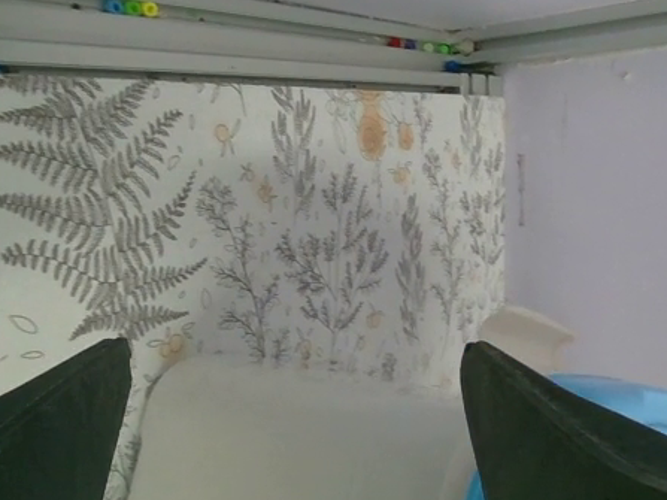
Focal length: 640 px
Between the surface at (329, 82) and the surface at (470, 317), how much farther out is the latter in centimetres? The gap is 13.2 centimetres.
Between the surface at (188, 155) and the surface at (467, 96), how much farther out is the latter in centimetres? The gap is 19.9 centimetres.
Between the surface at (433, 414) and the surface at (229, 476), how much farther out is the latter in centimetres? The gap is 3.4 centimetres.
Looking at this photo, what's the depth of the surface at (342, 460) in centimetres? The surface at (342, 460) sits about 21.4 centimetres away.
